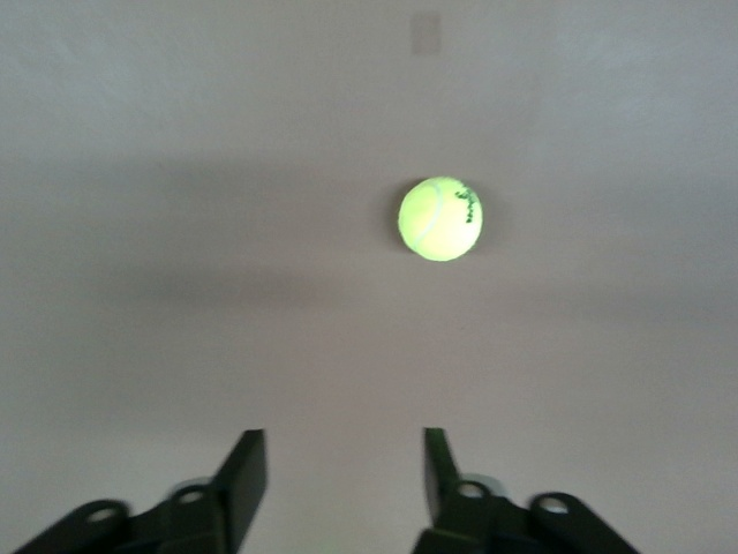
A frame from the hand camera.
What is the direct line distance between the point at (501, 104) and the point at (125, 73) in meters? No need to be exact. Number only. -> 0.31
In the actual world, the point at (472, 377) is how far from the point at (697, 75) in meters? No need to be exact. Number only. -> 0.32
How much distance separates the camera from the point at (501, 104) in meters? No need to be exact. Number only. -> 0.36
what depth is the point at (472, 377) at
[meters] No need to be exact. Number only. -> 0.46
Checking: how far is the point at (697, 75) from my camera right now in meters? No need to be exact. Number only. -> 0.35
